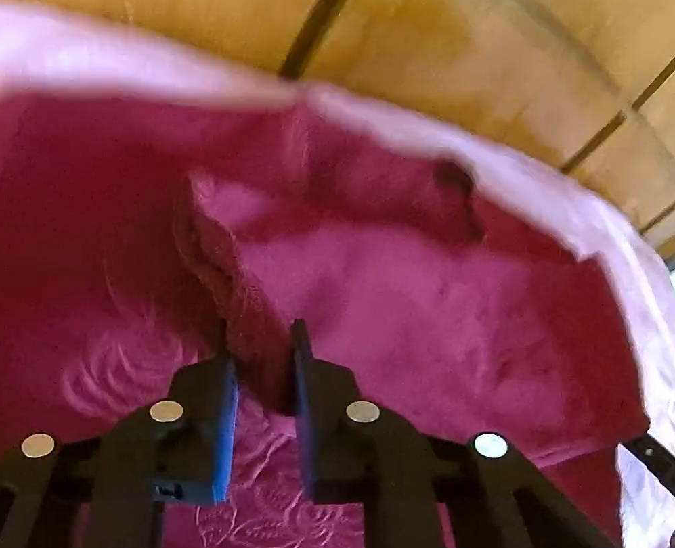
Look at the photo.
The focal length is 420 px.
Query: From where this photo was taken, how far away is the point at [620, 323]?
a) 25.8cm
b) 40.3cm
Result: a) 25.8cm
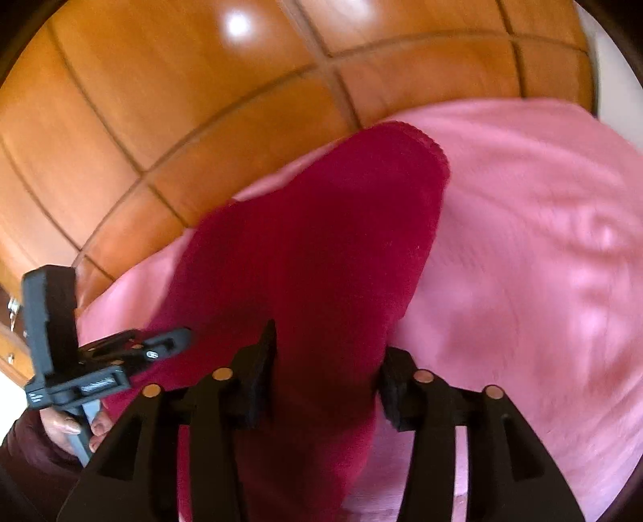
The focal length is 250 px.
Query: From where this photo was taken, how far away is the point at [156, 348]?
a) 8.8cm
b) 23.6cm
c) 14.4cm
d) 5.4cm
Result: c) 14.4cm
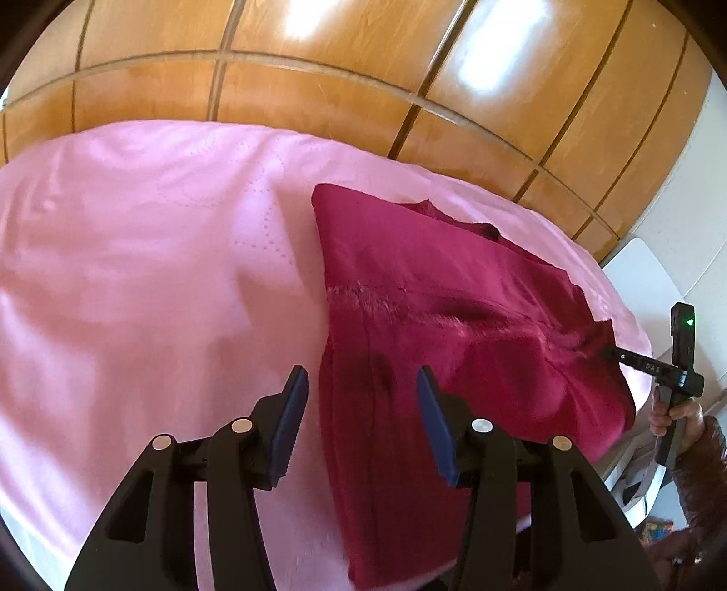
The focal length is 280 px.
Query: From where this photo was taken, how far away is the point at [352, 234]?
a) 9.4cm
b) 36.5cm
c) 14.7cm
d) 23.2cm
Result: d) 23.2cm
